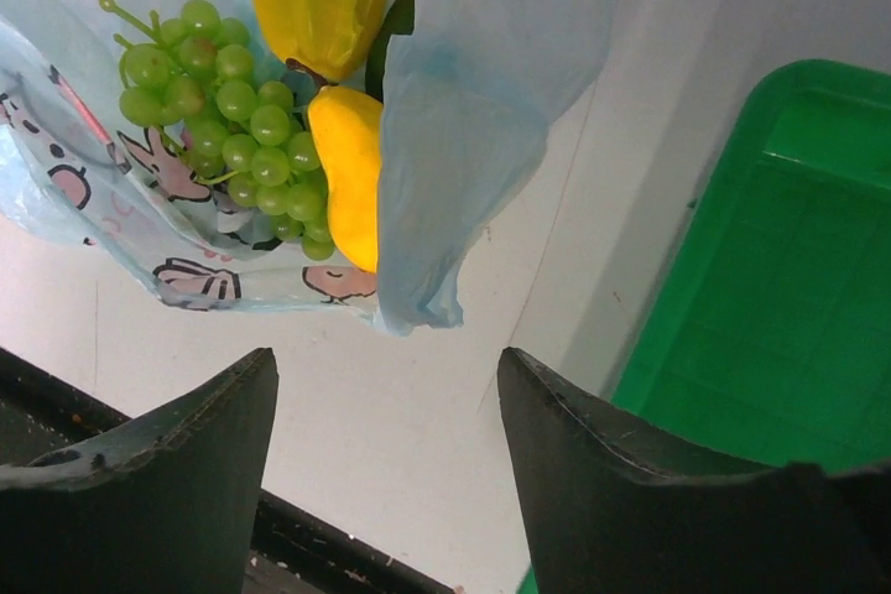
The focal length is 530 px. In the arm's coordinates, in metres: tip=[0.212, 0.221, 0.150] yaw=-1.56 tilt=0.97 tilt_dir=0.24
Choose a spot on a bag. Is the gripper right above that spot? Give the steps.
Bag: at (4, 62)
Where the gripper would land: (470, 344)
Offset right in the picture: about -0.147 m
Offset up in the picture: about 0.106 m
Picture right, in the arm's axes = (cos(yaw), sin(yaw)) = (cos(-1.56), sin(-1.56)) = (0.011, -1.000)
Picture up, in the arm's axes = (-sin(yaw), cos(yaw)) = (1.000, 0.011)
Move = offset right * picture right + offset up * picture up = -0.147 * (0.011, -1.000) + 0.106 * (1.000, 0.011) = (0.104, 0.148) m
New position = tip + move = (0.212, 0.221) + (0.104, 0.148) = (0.316, 0.369) m
Length of the move = sqrt(0.104^2 + 0.148^2) = 0.181 m
Lined up (within 0.02 m)? 0.181 >= 0.02, so no
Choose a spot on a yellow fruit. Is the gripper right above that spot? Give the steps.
Yellow fruit: at (321, 31)
Where the gripper would land: (470, 344)
Offset right in the picture: about -0.053 m
Offset up in the picture: about 0.139 m
Picture right, in the arm's axes = (cos(yaw), sin(yaw)) = (cos(-1.56), sin(-1.56)) = (0.011, -1.000)
Picture up, in the arm's axes = (-sin(yaw), cos(yaw)) = (1.000, 0.011)
Move = offset right * picture right + offset up * picture up = -0.053 * (0.011, -1.000) + 0.139 * (1.000, 0.011) = (0.138, 0.055) m
New position = tip + move = (0.212, 0.221) + (0.138, 0.055) = (0.350, 0.276) m
Length of the move = sqrt(0.138^2 + 0.055^2) = 0.149 m
Lined up (within 0.02 m)? 0.149 >= 0.02, so no
